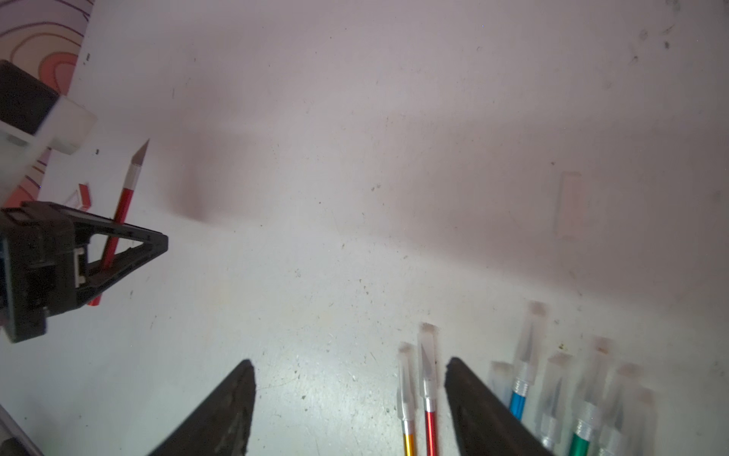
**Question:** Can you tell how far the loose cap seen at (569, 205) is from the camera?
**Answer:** Roughly 7.1 inches.

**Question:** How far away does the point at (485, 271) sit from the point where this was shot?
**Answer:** Looks like 7.6 inches.

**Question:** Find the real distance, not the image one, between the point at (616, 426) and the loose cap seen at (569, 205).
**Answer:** They're about 5.0 inches apart.

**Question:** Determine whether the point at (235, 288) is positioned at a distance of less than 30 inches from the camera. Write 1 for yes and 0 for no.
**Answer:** 1

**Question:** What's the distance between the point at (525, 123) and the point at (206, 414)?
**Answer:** Looks like 9.7 inches.

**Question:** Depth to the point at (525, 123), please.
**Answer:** That's 7.8 inches.

